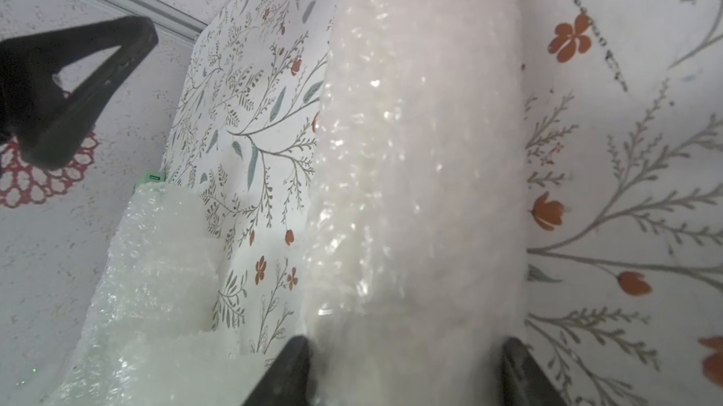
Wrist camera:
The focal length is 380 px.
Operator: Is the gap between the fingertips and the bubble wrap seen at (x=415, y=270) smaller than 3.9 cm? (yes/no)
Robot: yes
